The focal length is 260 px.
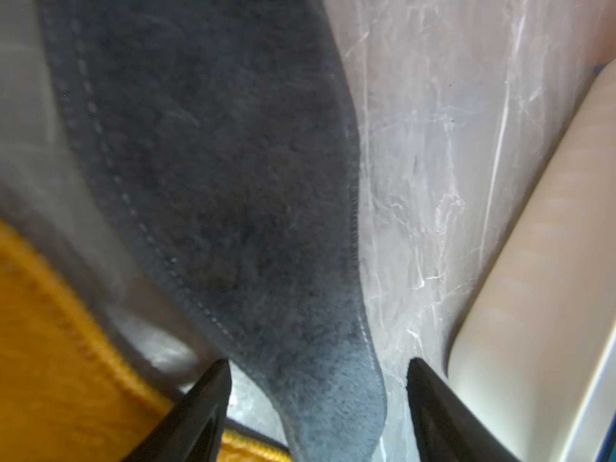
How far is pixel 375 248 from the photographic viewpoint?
0.13m

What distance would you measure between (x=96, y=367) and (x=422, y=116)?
0.15 m

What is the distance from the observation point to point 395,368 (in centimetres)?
16.1

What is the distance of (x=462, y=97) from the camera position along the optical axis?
0.451ft

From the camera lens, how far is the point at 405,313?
0.505 feet

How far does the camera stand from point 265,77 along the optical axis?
0.09m

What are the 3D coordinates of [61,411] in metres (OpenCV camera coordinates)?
(-0.065, 0.045, 0.073)

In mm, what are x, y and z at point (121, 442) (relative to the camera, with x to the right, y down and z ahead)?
(-55, 59, 81)

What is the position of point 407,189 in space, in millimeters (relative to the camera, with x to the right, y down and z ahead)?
(52, -20, 131)

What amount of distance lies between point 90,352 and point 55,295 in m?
0.02

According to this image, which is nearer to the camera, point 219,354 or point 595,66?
point 219,354

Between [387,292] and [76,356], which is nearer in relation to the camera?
[76,356]

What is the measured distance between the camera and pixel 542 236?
172mm

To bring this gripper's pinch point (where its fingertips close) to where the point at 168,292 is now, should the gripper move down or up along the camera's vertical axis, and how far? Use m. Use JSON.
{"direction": "up", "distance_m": 0.031}

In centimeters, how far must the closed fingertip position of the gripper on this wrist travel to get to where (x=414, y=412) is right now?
3.5

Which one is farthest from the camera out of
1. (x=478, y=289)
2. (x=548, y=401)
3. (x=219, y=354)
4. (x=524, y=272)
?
(x=478, y=289)

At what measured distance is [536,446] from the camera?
5.00 inches

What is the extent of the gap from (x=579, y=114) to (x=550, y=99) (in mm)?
41

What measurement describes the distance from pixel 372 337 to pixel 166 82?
0.456 feet

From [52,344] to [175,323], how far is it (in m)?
0.03

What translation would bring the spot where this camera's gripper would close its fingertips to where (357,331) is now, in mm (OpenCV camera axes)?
(21, -1, 37)

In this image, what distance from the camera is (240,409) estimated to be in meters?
0.11

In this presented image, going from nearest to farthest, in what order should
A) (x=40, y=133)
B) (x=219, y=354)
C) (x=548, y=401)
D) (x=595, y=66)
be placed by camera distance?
(x=40, y=133), (x=219, y=354), (x=548, y=401), (x=595, y=66)

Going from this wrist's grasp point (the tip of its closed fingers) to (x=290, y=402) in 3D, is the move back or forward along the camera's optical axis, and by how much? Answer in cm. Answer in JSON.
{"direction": "forward", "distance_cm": 2.1}

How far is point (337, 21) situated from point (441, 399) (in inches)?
4.81

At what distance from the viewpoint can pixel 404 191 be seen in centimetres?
13.0

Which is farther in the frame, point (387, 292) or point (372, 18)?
point (387, 292)
